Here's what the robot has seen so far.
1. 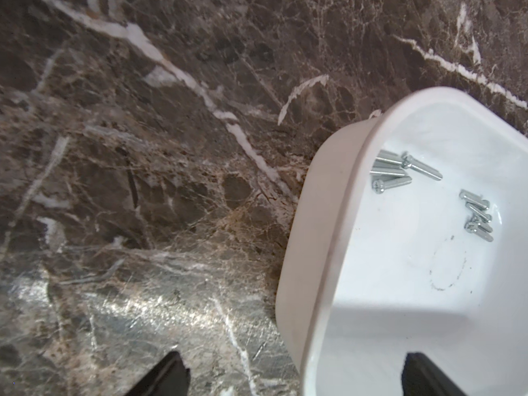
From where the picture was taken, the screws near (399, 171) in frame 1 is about 0.183m away.
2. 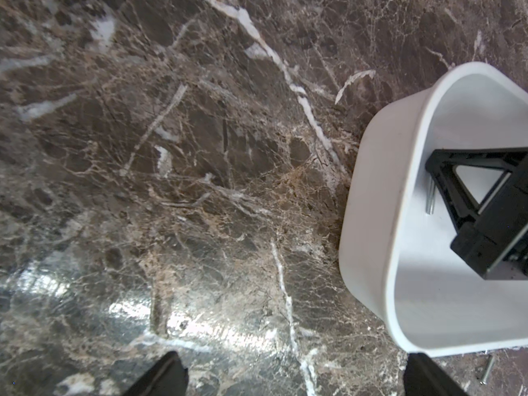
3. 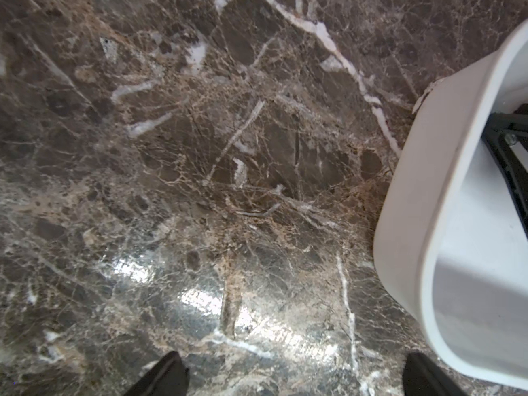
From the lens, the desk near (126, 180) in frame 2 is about 0.150m away.
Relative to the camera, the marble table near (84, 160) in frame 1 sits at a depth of 0.129m.
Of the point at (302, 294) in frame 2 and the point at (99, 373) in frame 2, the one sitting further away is the point at (302, 294) in frame 2.
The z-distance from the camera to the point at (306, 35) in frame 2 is 0.174m.
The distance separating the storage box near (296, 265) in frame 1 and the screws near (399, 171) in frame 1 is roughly 0.103m.
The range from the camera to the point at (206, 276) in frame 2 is 0.168m.
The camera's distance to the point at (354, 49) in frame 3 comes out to 0.159m.
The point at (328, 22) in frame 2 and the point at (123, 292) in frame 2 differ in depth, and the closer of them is the point at (123, 292) in frame 2.
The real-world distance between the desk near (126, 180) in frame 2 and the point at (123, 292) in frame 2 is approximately 0.056m.
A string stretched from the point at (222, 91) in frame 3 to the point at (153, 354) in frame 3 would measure 0.145m.
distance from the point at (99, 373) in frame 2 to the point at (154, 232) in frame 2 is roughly 0.077m
